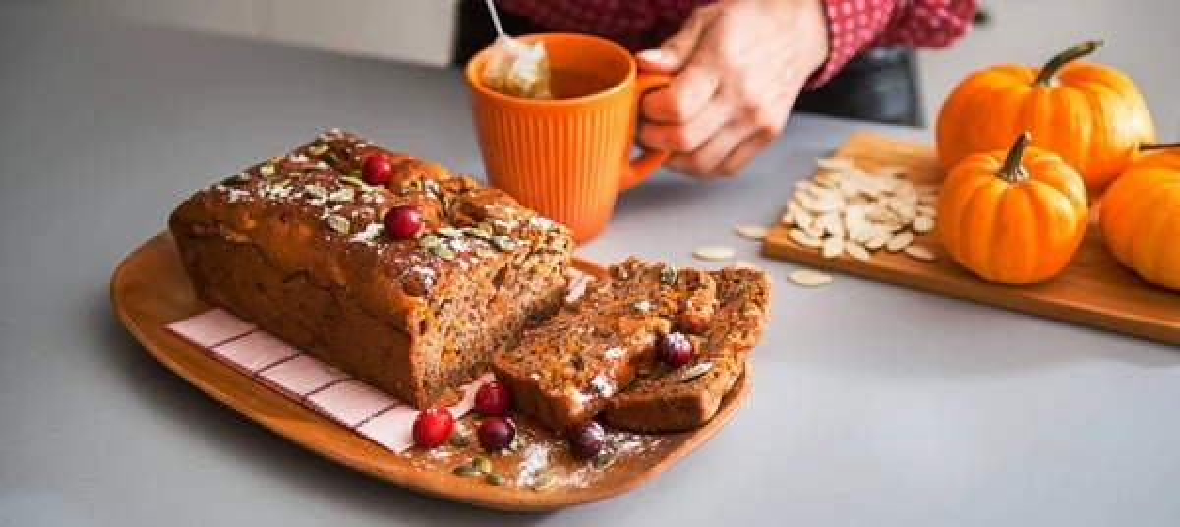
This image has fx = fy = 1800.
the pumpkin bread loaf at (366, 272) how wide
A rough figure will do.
5 inches

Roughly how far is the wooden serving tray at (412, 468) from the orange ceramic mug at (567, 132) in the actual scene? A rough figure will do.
10 inches

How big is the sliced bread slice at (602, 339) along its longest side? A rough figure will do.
5 inches

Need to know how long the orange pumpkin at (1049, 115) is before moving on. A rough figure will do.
5 inches

